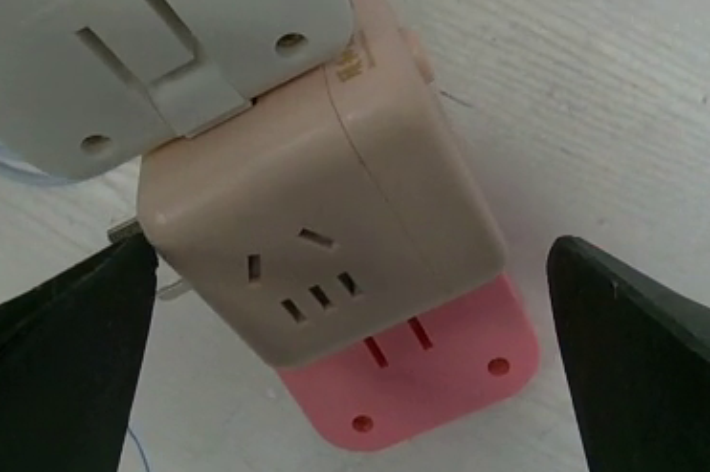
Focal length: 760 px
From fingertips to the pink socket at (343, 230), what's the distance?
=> From the fingertips, the distance to the pink socket at (343, 230) comes to 1.2 cm.
